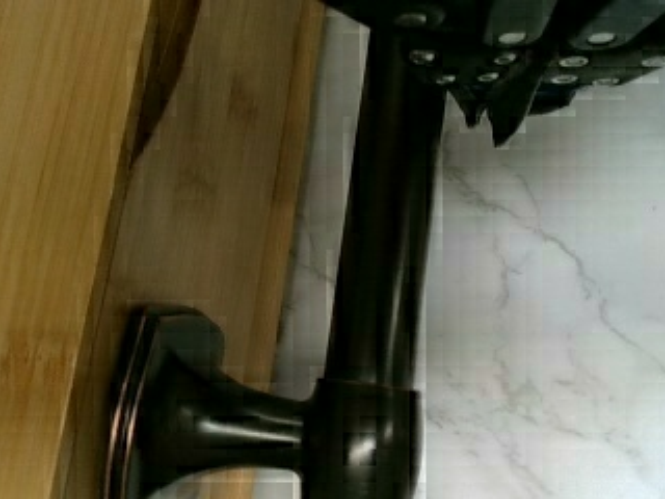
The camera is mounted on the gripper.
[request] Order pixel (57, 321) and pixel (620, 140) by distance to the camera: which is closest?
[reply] Pixel (57, 321)
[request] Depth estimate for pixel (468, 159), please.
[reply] 0.234 metres
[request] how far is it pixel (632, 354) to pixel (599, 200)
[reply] 0.054 metres
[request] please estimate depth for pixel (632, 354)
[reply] 0.213 metres
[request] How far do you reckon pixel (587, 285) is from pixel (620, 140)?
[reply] 0.054 metres
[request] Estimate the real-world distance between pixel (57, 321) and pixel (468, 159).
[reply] 0.162 metres
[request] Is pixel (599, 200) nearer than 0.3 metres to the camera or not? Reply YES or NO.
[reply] YES
